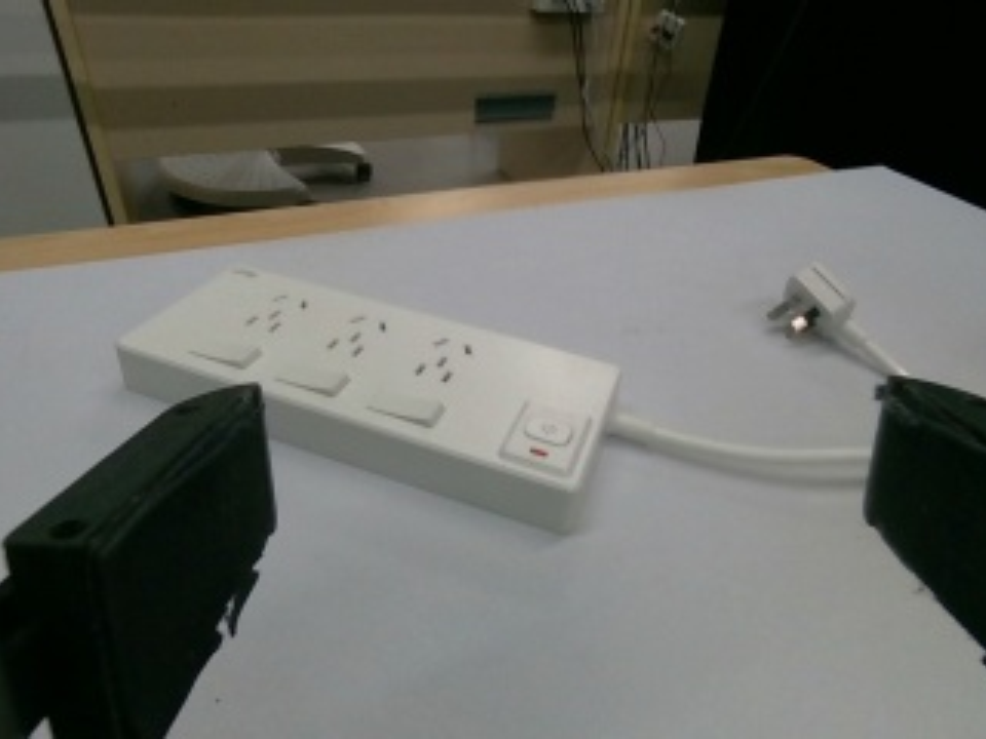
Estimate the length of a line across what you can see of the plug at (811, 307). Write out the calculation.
True size ≈ 4.0 cm
Edge pixels: (788, 335), (836, 279)
Size in pixels = √((836 − 788)² + (335 − 279)²) = 74 px
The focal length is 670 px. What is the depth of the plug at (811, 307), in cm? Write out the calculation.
Distance from the camera = focal length × true size / size in pixels = 670 × 4.0 / 74 = 36.2 cm
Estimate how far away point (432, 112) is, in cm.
153.9
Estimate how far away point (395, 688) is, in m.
0.206
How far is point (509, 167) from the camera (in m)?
2.298
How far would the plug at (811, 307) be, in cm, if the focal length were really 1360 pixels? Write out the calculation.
Distance from the camera = focal length × true size / size in pixels = 1360 × 4.0 / 74 = 73.5 cm
